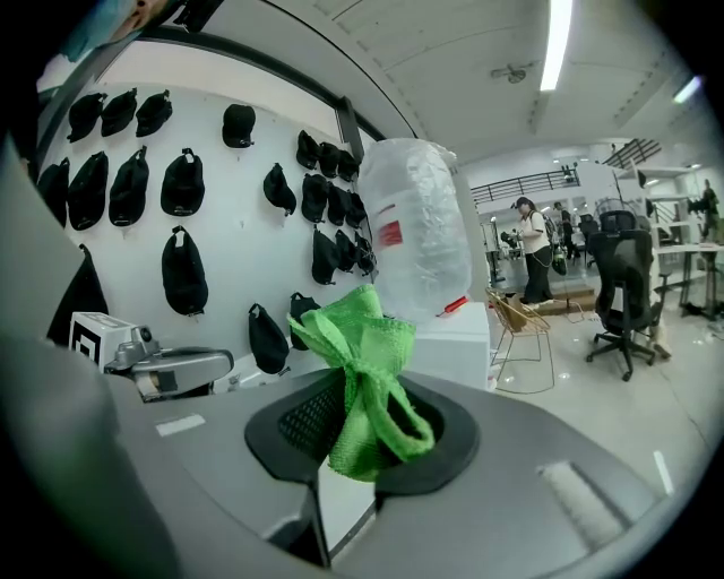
Query: Camera distance of the spot at <480, 303>?
1: 235 millimeters
2: 108 millimeters
3: 509 millimeters
4: 1104 millimeters
Result: 3
Query: how far is it the spot at <276, 236> to the spot at <350, 241>
1: 427 millimeters
2: 243 millimeters
3: 139 millimeters
Result: 1
Query: Distance of the spot at <350, 241> from the lens?
1: 977 millimeters
2: 1794 millimeters
Result: 1
Query: I'm trying to tell which is farther from the camera, the spot at <387, 287> or the spot at <422, 343>.
1: the spot at <422, 343>
2: the spot at <387, 287>
Result: 2
Query: Is the spot at <276, 236> more than 510 millimeters from where the picture was taken?
1: No
2: Yes
Result: 2
